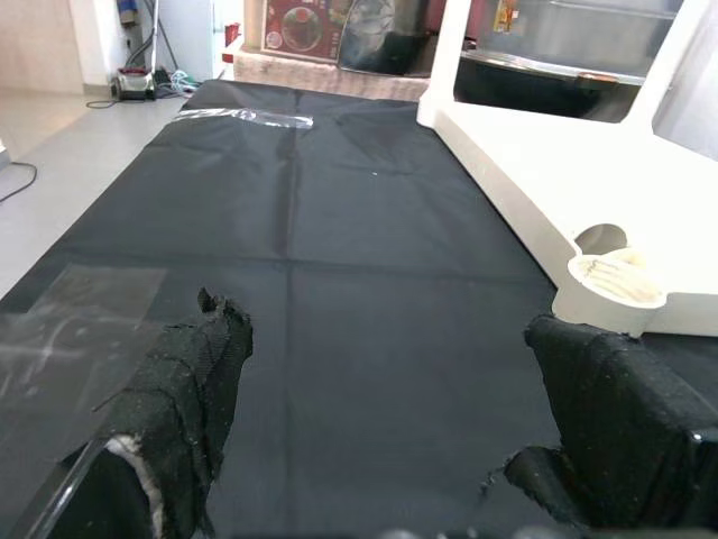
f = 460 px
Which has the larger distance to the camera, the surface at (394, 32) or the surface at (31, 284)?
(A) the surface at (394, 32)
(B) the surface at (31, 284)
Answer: A
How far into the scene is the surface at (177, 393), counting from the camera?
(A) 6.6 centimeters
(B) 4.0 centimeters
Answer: A
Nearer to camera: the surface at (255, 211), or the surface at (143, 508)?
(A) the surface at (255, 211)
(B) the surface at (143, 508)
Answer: B
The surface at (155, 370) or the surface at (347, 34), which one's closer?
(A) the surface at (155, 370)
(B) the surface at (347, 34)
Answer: A
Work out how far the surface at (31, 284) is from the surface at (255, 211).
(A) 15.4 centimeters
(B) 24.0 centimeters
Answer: A
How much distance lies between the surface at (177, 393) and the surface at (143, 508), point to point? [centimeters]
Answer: 1.5 centimeters
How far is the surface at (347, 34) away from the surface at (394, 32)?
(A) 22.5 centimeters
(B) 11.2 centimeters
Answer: B
